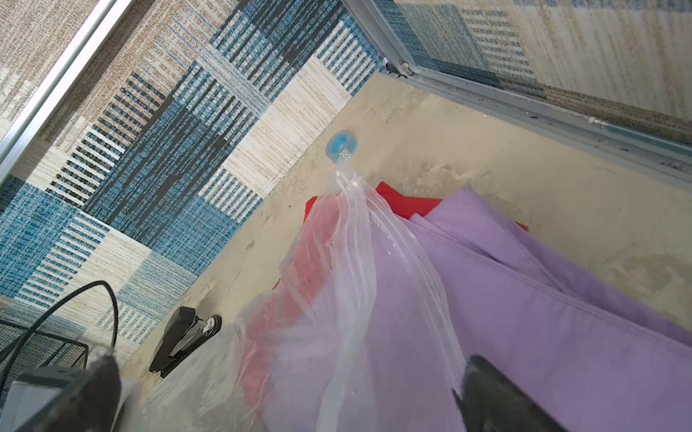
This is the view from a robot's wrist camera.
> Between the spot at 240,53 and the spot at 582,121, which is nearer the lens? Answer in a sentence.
I'd say the spot at 582,121.
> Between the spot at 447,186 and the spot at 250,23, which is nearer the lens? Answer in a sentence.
I'd say the spot at 447,186.
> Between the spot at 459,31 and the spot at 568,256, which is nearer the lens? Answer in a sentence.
I'd say the spot at 568,256.
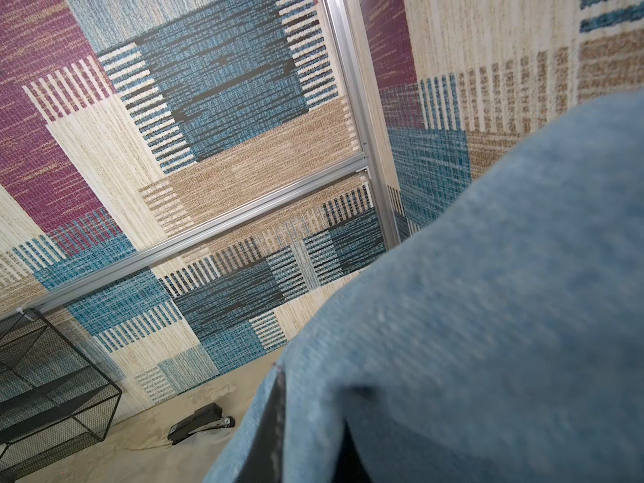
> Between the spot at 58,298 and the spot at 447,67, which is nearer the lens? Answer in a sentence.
I'd say the spot at 447,67.
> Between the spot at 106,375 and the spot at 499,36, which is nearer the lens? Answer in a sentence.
I'd say the spot at 499,36.
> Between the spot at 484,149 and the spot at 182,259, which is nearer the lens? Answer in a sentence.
I'd say the spot at 484,149.
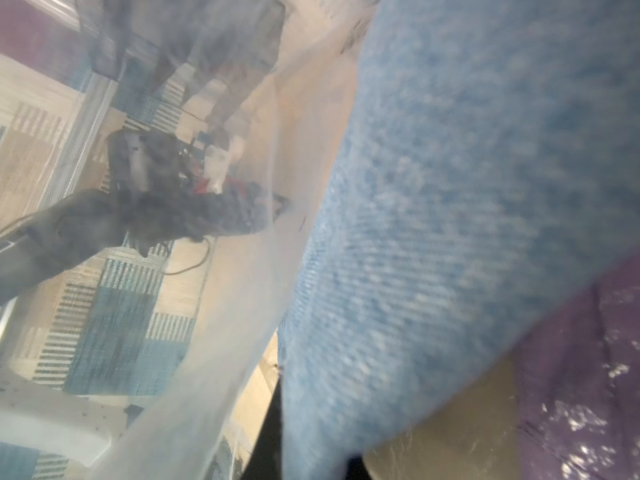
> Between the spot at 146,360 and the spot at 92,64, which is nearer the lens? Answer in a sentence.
I'd say the spot at 92,64.
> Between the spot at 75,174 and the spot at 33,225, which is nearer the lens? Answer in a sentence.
I'd say the spot at 33,225.
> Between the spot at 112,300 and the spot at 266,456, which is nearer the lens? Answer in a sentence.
I'd say the spot at 266,456.
